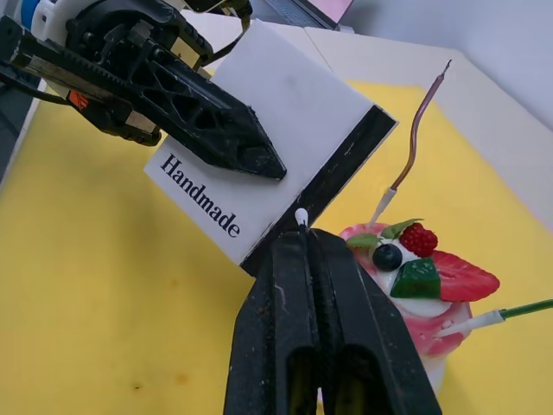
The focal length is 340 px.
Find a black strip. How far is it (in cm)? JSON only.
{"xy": [375, 125], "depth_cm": 12.6}
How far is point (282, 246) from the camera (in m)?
0.084
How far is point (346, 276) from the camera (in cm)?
7.1
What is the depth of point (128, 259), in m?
0.218
